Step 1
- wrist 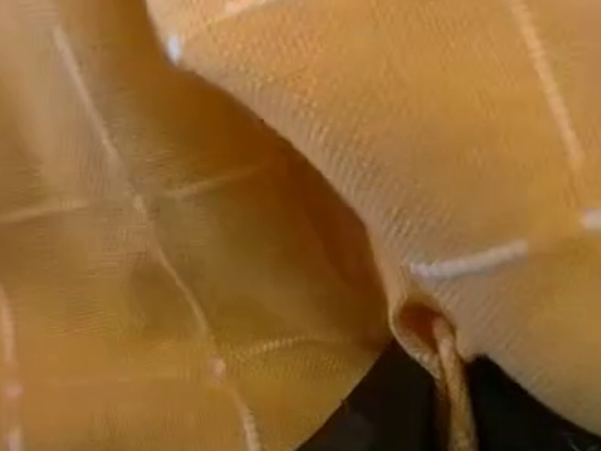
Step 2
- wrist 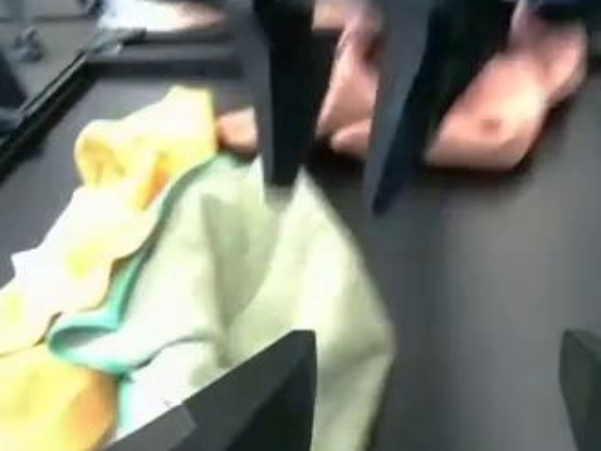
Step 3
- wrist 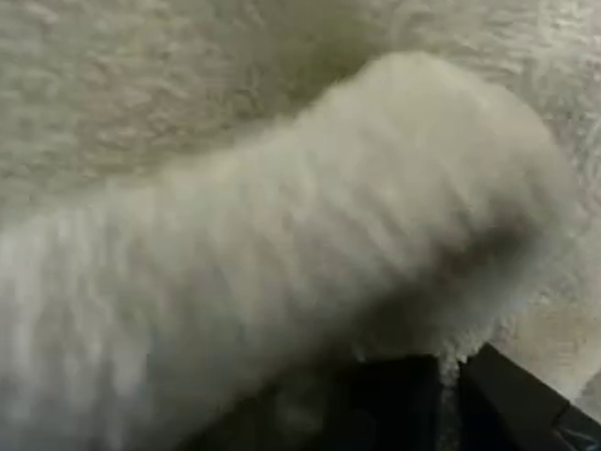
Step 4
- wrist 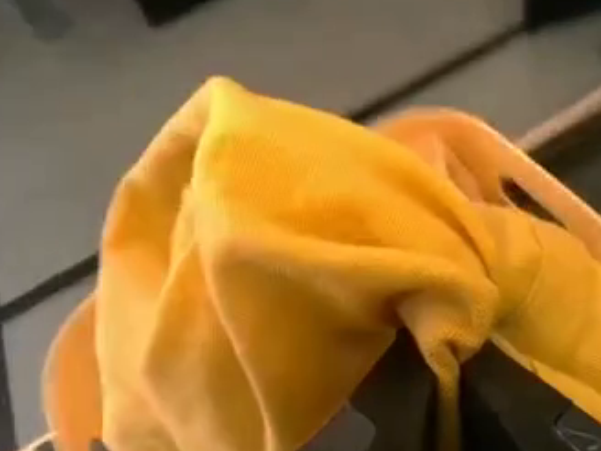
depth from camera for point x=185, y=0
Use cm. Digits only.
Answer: 255.8
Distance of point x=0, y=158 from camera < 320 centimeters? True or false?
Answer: True
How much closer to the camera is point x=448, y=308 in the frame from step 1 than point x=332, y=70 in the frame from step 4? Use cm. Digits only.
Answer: 196.5
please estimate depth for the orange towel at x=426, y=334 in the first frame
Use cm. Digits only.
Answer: 8.6
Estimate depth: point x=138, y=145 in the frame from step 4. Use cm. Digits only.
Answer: 208.8
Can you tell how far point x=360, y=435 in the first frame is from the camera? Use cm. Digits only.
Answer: 6.5
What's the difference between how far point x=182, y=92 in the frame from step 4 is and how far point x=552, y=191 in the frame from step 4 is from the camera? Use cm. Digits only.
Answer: 190.1
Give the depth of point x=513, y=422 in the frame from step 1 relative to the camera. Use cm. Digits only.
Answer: 6.6
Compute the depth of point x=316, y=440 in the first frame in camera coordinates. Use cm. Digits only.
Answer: 6.5
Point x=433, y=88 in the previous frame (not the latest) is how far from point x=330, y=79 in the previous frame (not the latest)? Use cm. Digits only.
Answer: 1.6
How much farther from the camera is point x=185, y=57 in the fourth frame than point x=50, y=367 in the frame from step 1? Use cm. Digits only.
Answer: 219.2
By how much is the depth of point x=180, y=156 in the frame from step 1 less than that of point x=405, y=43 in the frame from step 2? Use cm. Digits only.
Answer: 6.3
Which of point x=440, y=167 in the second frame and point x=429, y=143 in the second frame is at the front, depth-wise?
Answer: point x=429, y=143 in the second frame
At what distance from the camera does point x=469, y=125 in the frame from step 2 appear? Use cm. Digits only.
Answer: 44.1
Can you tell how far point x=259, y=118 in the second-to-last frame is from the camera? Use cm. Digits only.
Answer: 8.8
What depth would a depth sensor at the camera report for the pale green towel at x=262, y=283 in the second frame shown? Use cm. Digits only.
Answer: 32.4
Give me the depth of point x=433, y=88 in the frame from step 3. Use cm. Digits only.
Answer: 7.9
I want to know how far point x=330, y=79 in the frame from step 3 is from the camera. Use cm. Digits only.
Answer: 8.7
